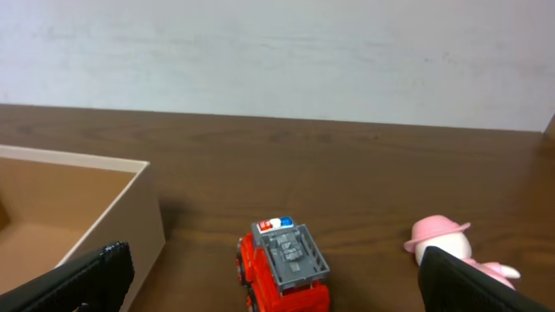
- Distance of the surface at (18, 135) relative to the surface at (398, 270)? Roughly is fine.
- Somewhere around 0.63m.
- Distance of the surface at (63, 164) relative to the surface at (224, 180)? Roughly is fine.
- Somewhere around 0.20m.
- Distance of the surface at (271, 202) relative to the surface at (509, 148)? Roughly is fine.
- Somewhere around 0.47m.
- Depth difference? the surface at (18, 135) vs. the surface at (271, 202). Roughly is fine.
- Roughly 0.12m farther from the camera.
